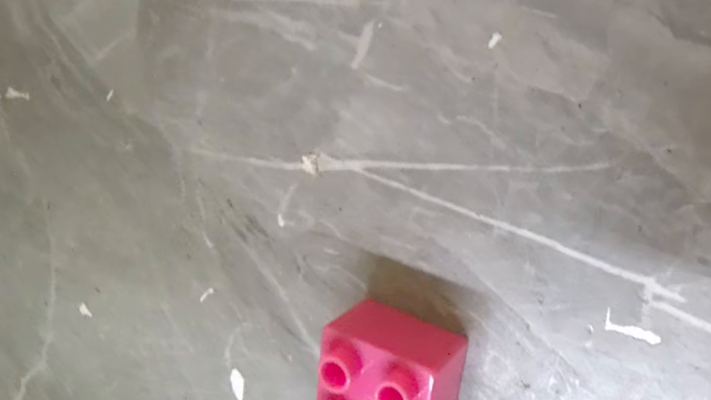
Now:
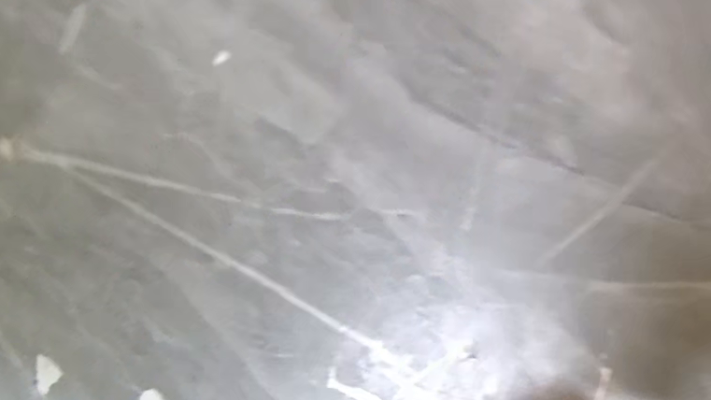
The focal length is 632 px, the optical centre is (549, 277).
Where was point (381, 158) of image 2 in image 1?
[648, 98]
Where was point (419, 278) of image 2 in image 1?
[689, 207]
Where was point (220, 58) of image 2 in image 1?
[492, 41]
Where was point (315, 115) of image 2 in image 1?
[582, 72]
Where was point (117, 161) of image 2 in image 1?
[402, 154]
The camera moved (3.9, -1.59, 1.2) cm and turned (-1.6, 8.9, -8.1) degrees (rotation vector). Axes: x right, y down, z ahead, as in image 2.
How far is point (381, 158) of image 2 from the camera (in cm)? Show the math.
Match in image 1: (648, 98)
Lens distortion: small, but non-square pixels can throw off triangulation
Estimated depth ≈ 12.7 cm
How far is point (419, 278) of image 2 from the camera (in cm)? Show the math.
Match in image 1: (689, 207)
Lens distortion: small
With the camera's turn undone = (689, 207) rotated by (1.6, -8.9, 8.1) degrees = (599, 204)
Disparity in x = 599 − 419 = 180 px
Pixels from centre = 599 − 549 = 50 px
Depth = (focal length × move right − pixels from centre × move ahead) ÷ disparity = (632 × 3.9 − 50 × 1.2) ÷ 180 = (2464.8 − 60) ÷ 180 = 2404.8 ÷ 180 = 13.4 cm
